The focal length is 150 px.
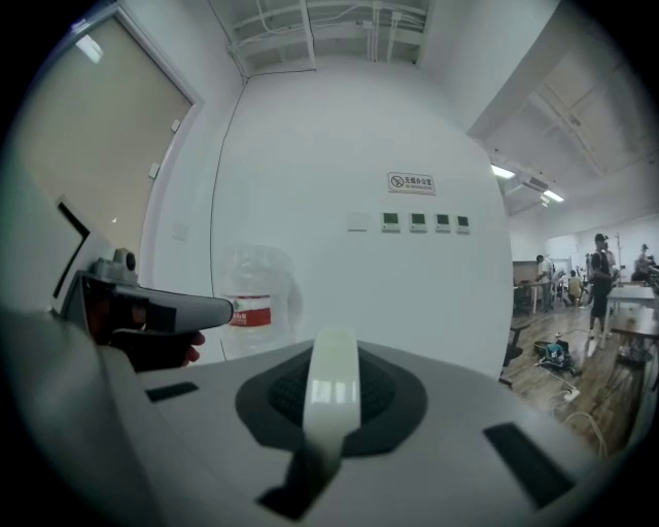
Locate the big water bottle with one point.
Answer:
(250, 297)

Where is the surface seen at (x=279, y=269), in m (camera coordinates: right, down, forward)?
(-0.173, 0.019, 0.485)

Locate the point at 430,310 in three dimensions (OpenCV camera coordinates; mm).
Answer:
(446, 215, 625)

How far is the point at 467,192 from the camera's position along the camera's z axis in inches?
25.66

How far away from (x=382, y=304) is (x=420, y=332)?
234 mm

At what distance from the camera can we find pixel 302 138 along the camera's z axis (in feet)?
2.421

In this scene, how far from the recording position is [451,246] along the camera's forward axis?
25.25 inches

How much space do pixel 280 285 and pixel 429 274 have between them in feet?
2.075

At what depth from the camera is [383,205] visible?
0.678m

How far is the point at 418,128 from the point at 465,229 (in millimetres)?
682

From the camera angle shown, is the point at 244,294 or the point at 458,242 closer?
the point at 244,294

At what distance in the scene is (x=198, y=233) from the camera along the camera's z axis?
0.725 metres

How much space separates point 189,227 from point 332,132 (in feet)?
3.328

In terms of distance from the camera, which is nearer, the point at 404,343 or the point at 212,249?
the point at 404,343

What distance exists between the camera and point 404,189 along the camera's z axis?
0.678 m

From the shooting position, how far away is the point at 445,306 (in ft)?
2.037

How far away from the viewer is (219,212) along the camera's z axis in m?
0.729

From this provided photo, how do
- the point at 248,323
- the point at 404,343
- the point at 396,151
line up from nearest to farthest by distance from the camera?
1. the point at 248,323
2. the point at 404,343
3. the point at 396,151
